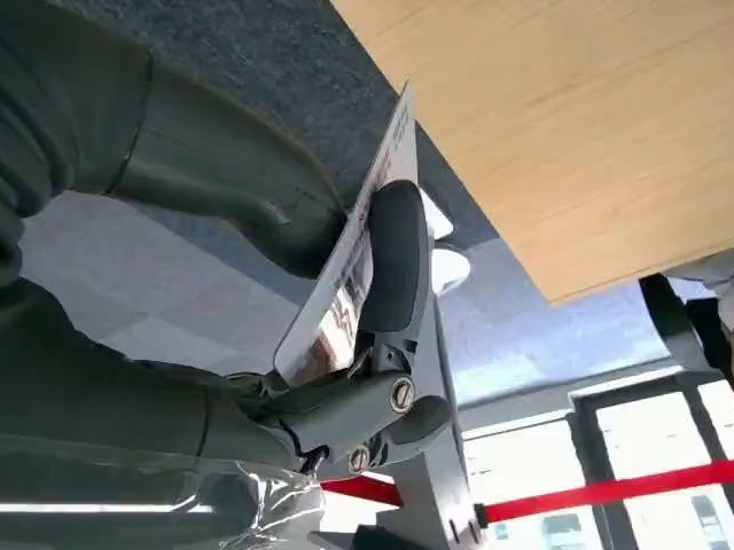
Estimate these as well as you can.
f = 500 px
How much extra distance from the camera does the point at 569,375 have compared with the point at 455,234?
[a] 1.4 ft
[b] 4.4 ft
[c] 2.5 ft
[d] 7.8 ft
b
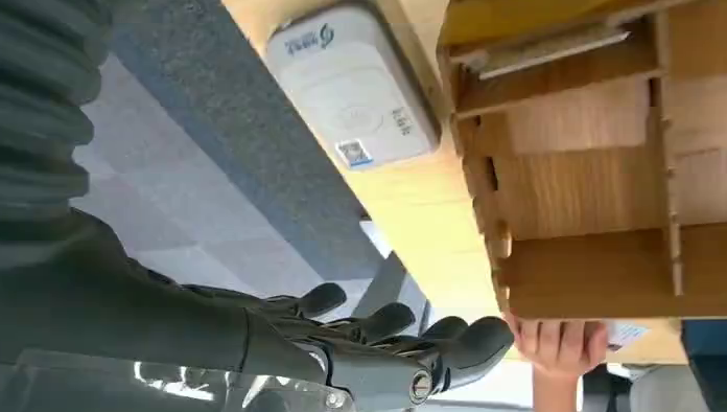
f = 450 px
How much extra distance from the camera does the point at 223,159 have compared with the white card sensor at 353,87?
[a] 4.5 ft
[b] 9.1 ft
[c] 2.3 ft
a
